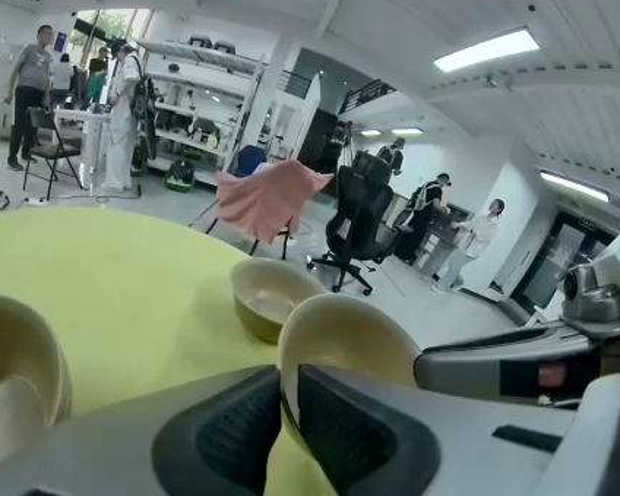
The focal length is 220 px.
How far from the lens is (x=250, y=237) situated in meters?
2.156

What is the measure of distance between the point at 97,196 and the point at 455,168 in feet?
18.127

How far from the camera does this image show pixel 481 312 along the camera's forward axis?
11.114 ft

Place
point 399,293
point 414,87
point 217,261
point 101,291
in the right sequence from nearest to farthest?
point 101,291 → point 217,261 → point 399,293 → point 414,87

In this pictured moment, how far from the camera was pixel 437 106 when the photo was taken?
3.302 metres

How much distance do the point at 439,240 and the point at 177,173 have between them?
13.855 ft

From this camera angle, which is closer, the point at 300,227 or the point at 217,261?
the point at 217,261

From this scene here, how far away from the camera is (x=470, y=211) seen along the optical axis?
3.467m

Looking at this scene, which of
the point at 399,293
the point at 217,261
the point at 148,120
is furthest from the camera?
the point at 399,293

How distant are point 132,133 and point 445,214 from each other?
15.721 ft

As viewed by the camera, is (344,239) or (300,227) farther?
(300,227)

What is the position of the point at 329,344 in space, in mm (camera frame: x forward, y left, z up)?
(149, -15, -68)

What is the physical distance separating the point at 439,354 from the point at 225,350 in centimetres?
18.4

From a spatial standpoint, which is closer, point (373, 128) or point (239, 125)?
point (239, 125)

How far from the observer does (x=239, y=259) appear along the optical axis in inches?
13.46

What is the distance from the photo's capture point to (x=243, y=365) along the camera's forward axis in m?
0.189

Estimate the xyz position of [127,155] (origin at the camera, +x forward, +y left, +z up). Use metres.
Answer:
(1.805, 1.891, 1.006)

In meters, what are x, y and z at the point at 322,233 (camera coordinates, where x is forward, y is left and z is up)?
(3.282, -0.185, 0.218)

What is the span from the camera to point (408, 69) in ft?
9.586

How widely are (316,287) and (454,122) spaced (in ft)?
15.445

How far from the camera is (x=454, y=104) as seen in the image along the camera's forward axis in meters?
3.191

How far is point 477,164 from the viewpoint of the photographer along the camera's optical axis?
345.8 cm

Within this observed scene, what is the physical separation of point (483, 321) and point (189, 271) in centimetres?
418.4
